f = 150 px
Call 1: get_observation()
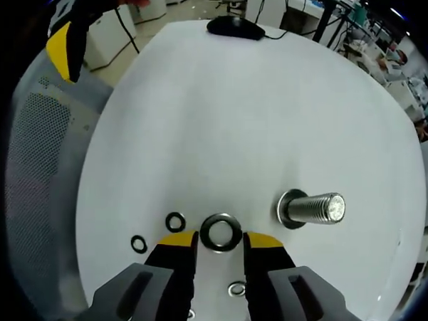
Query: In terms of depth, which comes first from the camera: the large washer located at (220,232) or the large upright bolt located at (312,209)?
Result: the large upright bolt
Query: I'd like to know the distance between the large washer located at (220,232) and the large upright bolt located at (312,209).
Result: 7.7 centimetres
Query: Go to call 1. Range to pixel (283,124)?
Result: 14.9 centimetres
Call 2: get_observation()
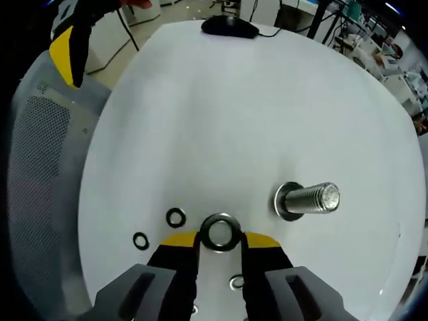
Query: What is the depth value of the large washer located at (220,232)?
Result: 12.2 centimetres
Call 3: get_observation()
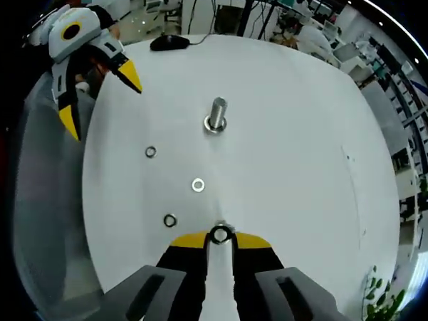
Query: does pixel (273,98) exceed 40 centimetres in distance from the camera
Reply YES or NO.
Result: NO
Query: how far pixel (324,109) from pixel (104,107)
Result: 54.2 centimetres
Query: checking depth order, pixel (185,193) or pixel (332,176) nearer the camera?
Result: pixel (185,193)
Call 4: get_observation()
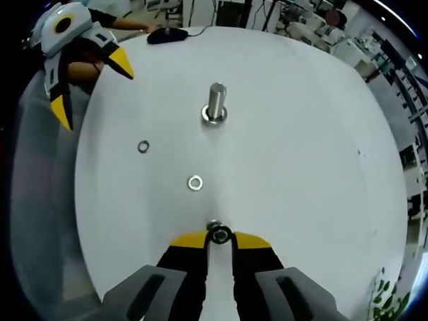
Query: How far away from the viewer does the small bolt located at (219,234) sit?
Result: 12.3 centimetres
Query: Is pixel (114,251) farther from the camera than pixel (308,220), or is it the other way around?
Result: pixel (308,220)
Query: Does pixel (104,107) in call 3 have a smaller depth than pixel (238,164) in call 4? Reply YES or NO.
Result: NO
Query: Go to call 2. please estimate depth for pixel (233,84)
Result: 17.0 centimetres
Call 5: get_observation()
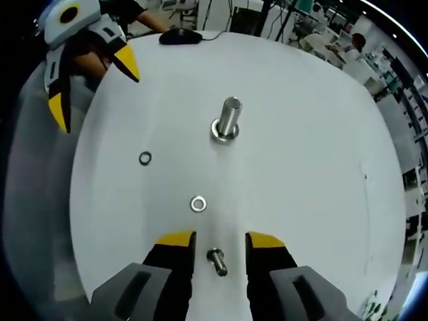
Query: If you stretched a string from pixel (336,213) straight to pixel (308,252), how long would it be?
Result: 8.7 centimetres
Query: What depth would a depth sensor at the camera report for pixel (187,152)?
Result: 19.0 centimetres
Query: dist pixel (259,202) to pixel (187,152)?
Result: 11.0 centimetres
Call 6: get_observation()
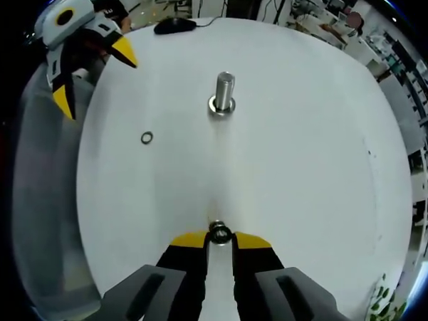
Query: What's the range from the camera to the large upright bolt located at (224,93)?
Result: 15.8 centimetres
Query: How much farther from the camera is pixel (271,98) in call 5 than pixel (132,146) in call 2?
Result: 9.6 centimetres
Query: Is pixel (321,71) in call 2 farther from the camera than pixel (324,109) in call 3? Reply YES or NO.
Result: NO
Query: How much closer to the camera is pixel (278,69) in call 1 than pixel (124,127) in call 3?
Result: 4.9 centimetres
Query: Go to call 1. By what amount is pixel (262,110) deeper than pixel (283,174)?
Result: 2.1 centimetres
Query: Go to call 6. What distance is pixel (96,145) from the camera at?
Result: 18.3 centimetres
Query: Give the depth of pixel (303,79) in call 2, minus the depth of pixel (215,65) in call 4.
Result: -8.6 centimetres
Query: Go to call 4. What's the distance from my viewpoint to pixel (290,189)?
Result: 19.5 centimetres
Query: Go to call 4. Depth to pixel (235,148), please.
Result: 20.6 centimetres
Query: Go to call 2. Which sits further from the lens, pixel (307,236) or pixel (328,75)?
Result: pixel (328,75)
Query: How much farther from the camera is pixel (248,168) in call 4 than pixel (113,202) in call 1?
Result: 7.1 centimetres
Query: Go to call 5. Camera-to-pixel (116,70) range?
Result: 24.1 centimetres
